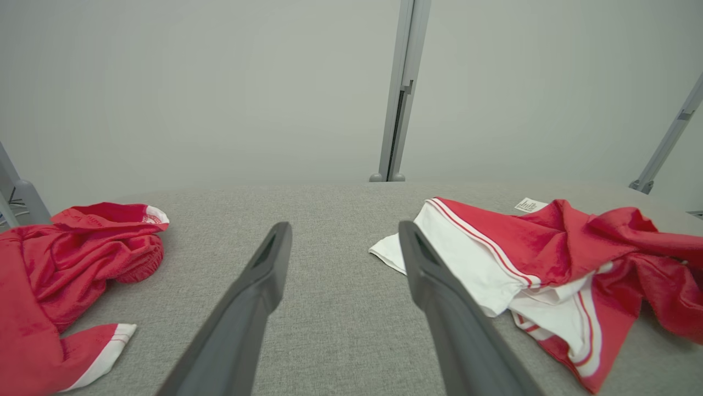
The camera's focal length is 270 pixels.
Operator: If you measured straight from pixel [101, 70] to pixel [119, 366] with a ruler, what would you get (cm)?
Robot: about 69.3 centimeters
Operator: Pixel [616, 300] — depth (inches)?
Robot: about 10.0 inches
